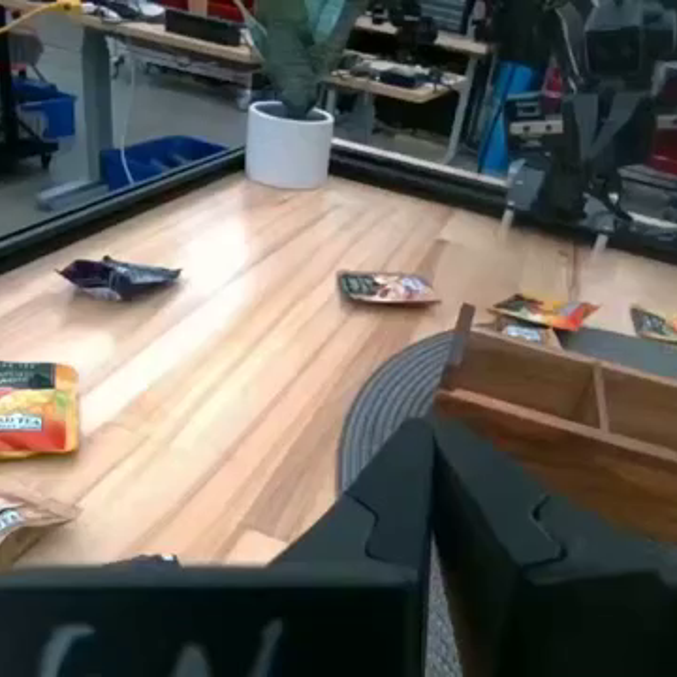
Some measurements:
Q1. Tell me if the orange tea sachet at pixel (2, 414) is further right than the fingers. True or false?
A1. false

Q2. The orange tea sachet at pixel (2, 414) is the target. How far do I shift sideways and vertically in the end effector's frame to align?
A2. 7.5 in left and 3.0 in down

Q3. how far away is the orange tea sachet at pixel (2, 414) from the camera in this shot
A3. ~11.4 in

